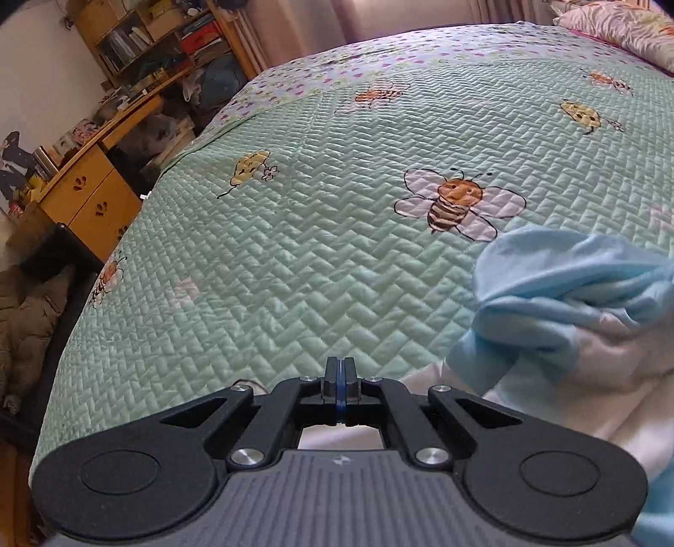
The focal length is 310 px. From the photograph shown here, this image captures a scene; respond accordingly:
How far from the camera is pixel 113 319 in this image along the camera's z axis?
37.9 centimetres

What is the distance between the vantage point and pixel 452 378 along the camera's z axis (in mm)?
188

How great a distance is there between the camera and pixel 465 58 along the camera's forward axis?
622mm

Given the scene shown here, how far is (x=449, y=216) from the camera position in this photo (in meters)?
0.294

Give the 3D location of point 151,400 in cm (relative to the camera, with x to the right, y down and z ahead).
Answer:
(-19.7, 11.5, 27.1)

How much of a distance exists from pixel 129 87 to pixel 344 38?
1.490m

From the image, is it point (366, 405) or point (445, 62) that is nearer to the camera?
point (366, 405)

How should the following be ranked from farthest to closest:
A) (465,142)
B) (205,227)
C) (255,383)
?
1. (205,227)
2. (465,142)
3. (255,383)

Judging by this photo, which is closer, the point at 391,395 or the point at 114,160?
the point at 391,395

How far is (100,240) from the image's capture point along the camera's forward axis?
99.2cm

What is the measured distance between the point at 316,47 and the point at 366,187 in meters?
1.985

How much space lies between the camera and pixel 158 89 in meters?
1.287

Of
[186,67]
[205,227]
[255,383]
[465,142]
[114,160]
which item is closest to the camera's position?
[255,383]

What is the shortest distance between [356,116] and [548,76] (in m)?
0.457

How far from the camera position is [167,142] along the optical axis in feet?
5.275

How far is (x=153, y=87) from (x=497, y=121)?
1.968 metres

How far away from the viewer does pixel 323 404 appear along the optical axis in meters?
0.099

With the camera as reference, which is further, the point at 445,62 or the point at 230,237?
the point at 445,62

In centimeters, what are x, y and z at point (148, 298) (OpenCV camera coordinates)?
(-26.7, 1.1, 37.7)

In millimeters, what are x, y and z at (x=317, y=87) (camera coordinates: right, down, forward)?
(-67, -574, 754)

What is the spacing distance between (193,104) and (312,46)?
88.1cm

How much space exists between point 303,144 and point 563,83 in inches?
22.09

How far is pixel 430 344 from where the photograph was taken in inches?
8.81
